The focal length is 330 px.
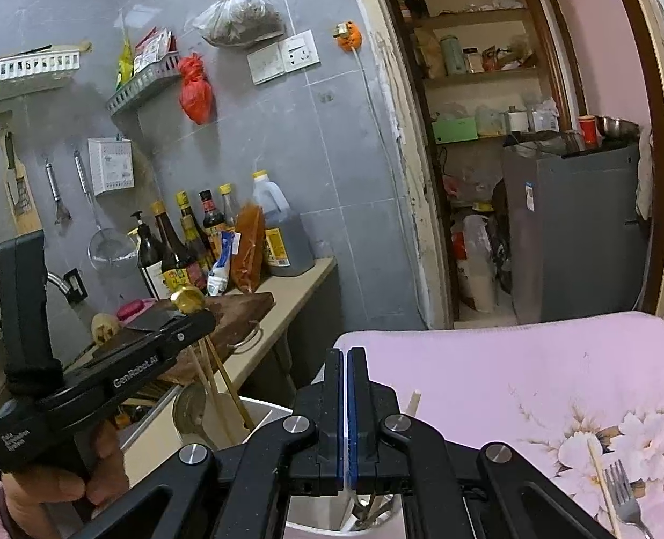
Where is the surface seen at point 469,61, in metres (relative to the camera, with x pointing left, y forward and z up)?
(-0.773, 1.484, 1.183)

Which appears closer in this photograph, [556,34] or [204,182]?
[204,182]

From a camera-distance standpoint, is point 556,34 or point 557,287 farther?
point 556,34

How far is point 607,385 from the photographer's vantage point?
25.0cm

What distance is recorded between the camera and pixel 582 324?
1.114 feet

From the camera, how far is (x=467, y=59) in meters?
1.481

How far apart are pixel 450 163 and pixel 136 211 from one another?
162.8 cm

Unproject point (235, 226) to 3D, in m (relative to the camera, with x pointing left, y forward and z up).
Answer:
(0.232, 0.766, 0.105)

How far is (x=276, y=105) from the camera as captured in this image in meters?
0.693

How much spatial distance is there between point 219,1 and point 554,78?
1693mm

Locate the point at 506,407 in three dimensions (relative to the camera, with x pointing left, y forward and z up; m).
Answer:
(-0.183, 0.289, -0.145)

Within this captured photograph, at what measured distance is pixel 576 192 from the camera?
83.0 centimetres

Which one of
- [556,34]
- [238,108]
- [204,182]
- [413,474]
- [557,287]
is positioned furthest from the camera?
[556,34]

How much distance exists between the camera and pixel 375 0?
528 millimetres

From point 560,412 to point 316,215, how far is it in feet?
2.152

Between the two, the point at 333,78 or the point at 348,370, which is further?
the point at 333,78

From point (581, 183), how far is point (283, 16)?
39.03 inches

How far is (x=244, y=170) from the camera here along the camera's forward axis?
0.794 metres

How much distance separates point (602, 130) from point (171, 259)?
4.735ft

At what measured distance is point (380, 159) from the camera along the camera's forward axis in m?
0.681

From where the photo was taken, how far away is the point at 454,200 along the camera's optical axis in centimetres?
172.8

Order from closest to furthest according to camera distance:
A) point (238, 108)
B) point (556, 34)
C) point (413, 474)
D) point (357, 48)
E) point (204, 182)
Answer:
point (413, 474)
point (357, 48)
point (238, 108)
point (204, 182)
point (556, 34)

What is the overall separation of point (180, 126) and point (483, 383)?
36.55 inches
